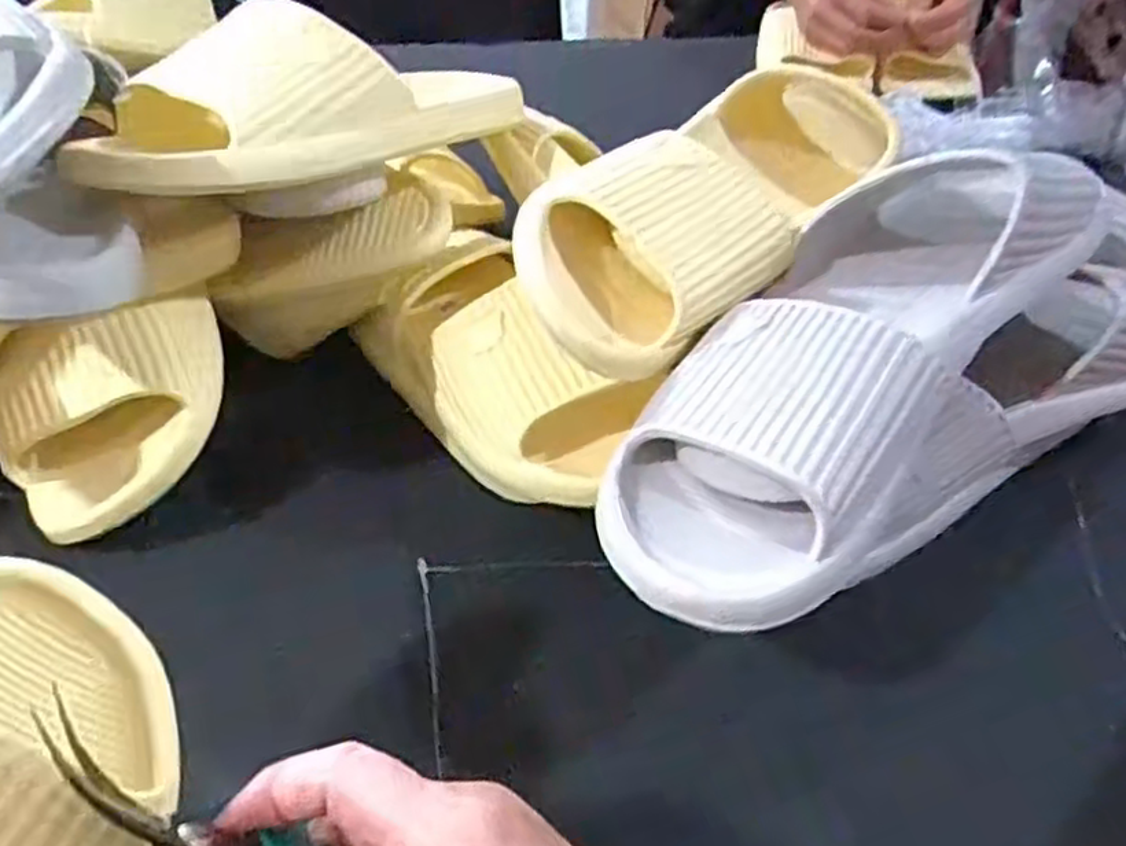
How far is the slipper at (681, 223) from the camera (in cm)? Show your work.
Edge pixels: (555, 340), (859, 87)
Physical size parallel to the image plane ≈ 19.6 cm
Size in pixels = √((859 - 555)² + (340 - 87)²) = 396 px
Focal length ≈ 910 px
Depth = focal length · physical size / size in pixels = 910 · 19.6 / 396 = 45.0 cm
